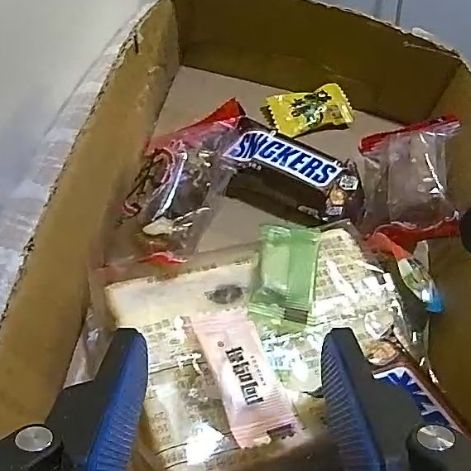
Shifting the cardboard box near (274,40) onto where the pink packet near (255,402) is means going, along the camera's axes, 15 millimetres to the left, 152 millimetres down and 122 millimetres back.
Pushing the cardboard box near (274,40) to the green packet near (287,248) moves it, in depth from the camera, closer
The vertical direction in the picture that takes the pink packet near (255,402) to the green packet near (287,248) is up.
